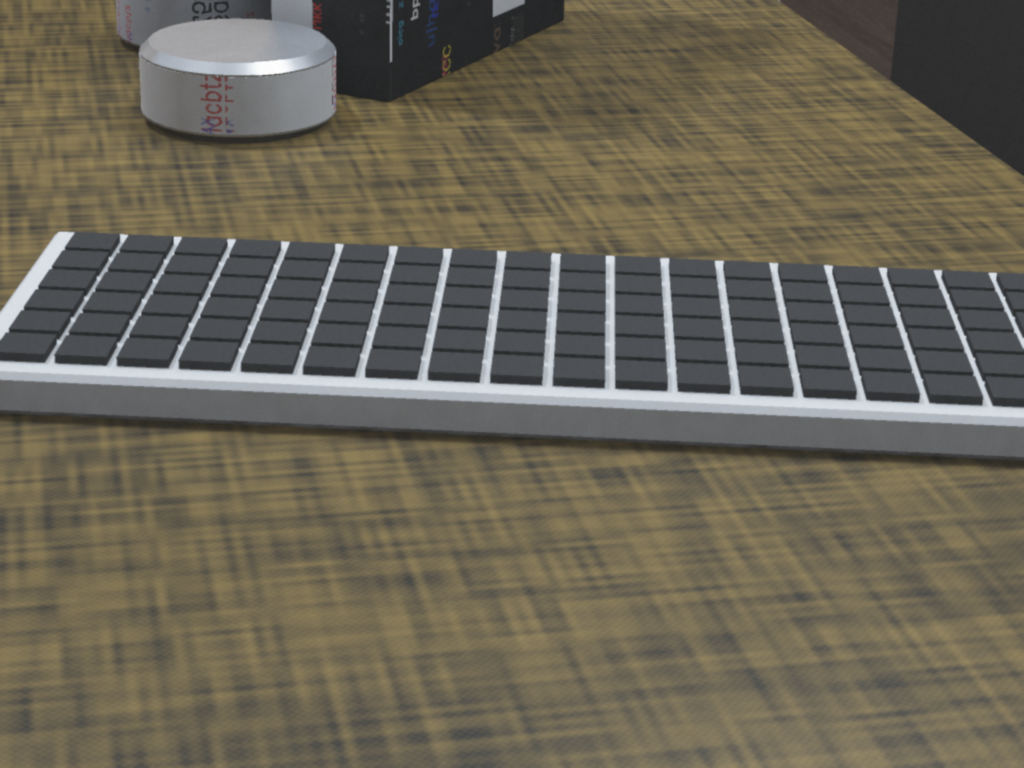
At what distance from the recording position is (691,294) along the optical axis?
2.377 feet

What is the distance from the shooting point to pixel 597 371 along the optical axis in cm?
66.1

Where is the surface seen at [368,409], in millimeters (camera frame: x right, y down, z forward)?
(-43, 8, 652)

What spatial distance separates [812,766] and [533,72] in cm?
59.9

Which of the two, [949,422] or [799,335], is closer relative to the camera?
[949,422]

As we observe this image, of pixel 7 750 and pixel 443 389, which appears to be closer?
pixel 7 750

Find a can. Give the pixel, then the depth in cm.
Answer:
(238, 80), 90.6 cm

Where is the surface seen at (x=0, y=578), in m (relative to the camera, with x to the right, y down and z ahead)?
(-0.133, 0.051, 0.565)

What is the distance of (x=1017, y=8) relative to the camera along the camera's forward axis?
142.7 cm

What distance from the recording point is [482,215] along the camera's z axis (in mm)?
845

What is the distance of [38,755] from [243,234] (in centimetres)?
35.5

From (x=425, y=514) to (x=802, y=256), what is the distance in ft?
0.853

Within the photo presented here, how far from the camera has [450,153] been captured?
91.8cm

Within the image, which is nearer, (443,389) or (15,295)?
(443,389)

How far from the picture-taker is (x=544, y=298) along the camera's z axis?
2.351 feet

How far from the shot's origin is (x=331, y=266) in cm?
74.7

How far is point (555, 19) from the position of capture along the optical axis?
3.700ft

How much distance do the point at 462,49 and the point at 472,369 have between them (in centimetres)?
41.1
